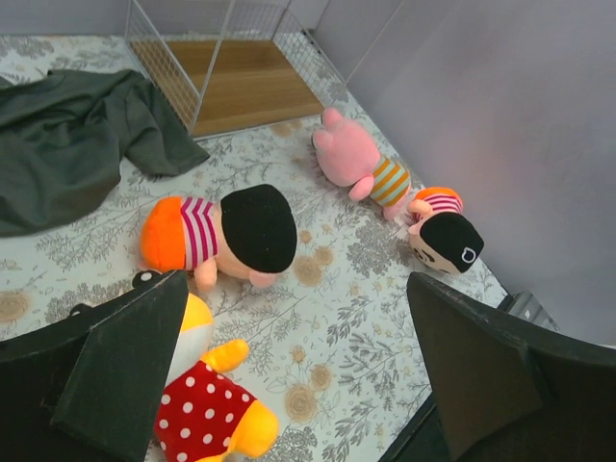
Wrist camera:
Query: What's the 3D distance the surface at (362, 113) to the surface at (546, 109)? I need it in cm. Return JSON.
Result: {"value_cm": 33.3}
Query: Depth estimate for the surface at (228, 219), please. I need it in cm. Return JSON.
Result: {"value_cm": 41.2}
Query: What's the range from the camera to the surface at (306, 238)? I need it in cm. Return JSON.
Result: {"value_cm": 55.4}
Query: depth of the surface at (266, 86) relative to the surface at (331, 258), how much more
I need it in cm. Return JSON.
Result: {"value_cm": 11.1}
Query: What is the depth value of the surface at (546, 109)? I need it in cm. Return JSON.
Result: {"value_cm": 61.5}
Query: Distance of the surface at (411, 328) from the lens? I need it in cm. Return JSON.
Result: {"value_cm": 56.3}
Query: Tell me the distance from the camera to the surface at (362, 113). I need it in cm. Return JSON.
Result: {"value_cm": 79.7}
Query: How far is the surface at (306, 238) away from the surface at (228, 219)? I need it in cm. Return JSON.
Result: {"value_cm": 16.8}
